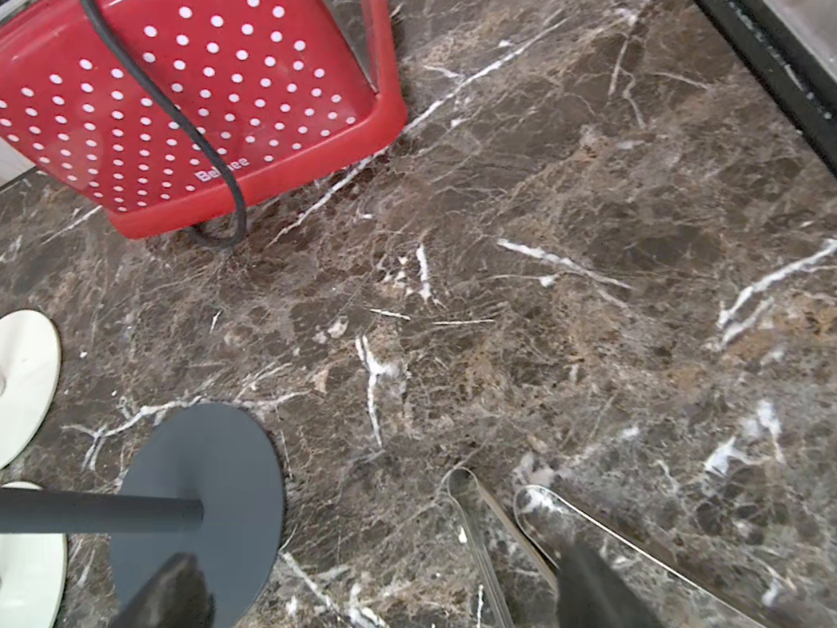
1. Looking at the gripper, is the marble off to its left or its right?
right
